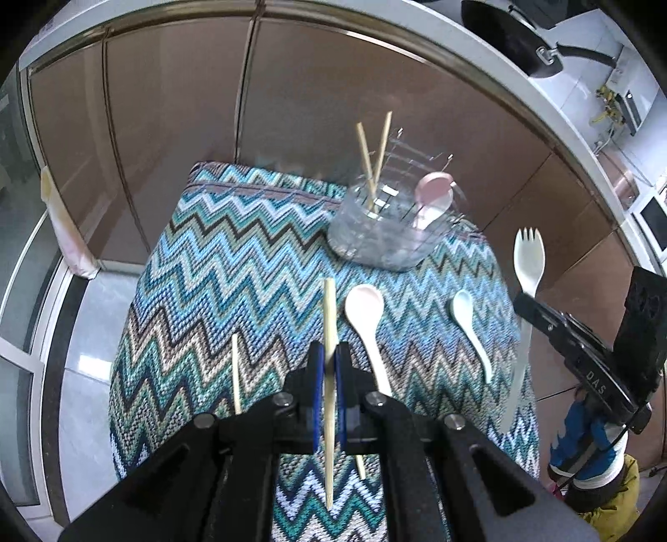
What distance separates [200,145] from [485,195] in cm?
55.8

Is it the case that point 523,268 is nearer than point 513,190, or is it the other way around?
point 523,268

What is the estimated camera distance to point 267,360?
0.25m

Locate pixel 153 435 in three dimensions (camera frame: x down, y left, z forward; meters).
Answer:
(0.148, 0.169, 0.167)

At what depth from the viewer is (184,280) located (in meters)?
0.26

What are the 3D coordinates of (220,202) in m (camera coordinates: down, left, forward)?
(-0.111, 0.157, 0.331)

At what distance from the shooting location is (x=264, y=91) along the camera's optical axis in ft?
0.93

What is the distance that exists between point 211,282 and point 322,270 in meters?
0.14

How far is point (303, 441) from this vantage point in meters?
0.07

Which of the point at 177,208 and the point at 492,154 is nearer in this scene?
the point at 177,208

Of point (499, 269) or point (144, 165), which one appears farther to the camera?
point (499, 269)

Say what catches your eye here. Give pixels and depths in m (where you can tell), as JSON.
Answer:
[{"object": "pink spoon", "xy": [434, 192], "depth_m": 0.270}, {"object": "zigzag cloth", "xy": [234, 267], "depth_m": 0.288}, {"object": "wire utensil holder", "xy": [388, 234]}, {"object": "pale blue spoon", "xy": [467, 317], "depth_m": 0.345}, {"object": "cream spoon", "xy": [365, 309], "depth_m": 0.296}, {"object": "loose chopstick", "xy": [236, 371], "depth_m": 0.228}]

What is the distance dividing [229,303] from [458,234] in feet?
1.42

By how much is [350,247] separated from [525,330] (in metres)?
0.22

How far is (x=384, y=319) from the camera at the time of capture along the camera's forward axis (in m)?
0.31

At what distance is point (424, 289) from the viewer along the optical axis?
358mm

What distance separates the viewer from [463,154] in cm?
37.0

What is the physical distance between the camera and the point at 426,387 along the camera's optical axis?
0.920ft
